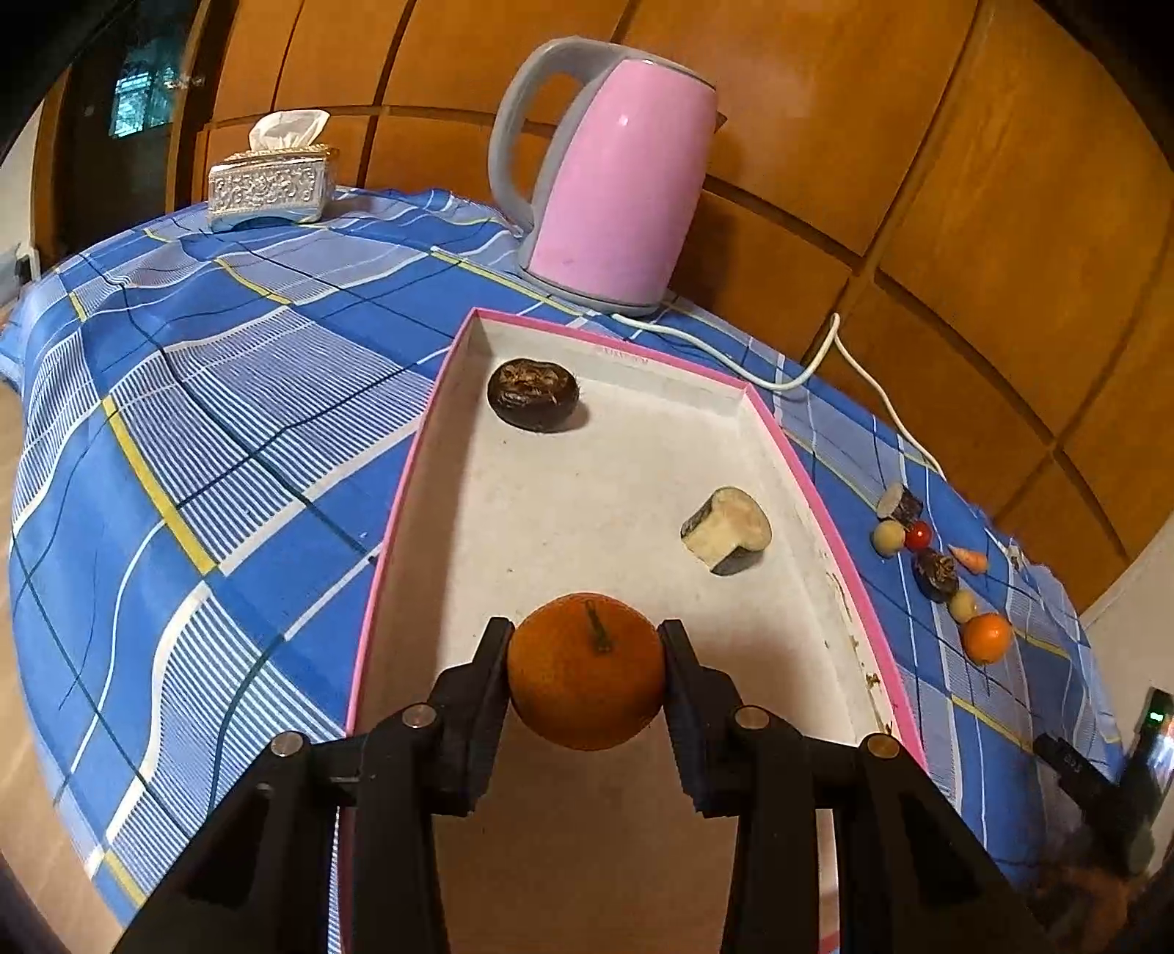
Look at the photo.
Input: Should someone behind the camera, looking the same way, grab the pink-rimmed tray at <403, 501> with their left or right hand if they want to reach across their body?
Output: right
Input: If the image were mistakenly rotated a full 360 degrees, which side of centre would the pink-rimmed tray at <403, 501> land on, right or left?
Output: left
